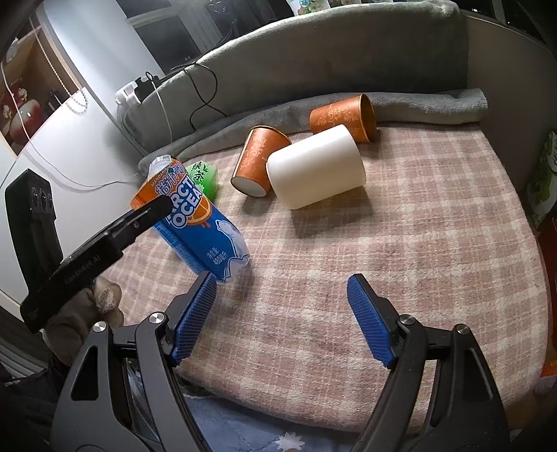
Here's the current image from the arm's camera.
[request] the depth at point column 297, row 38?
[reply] About 25.0 centimeters.
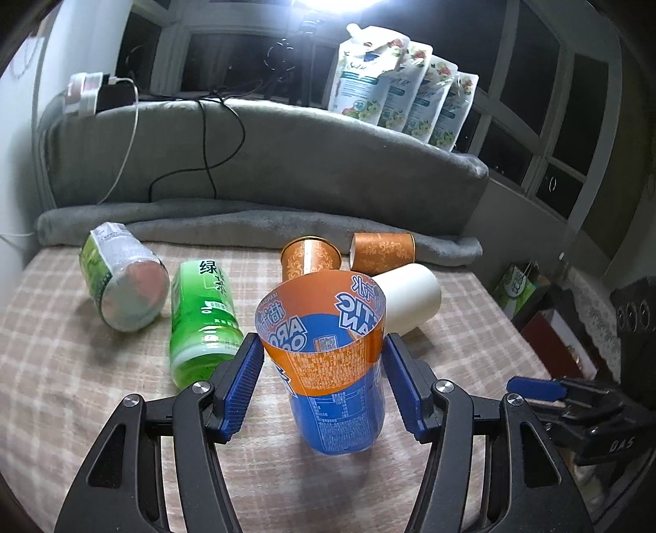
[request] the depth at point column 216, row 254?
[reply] About 32.5 centimeters.
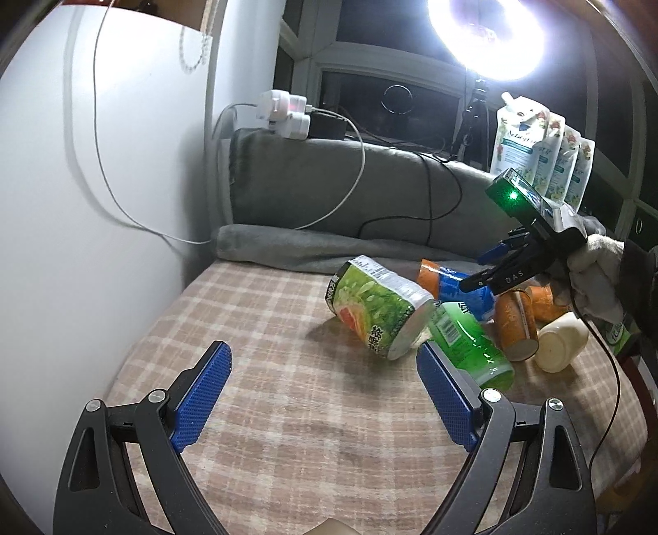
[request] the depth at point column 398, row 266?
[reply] About 38.1 centimeters.
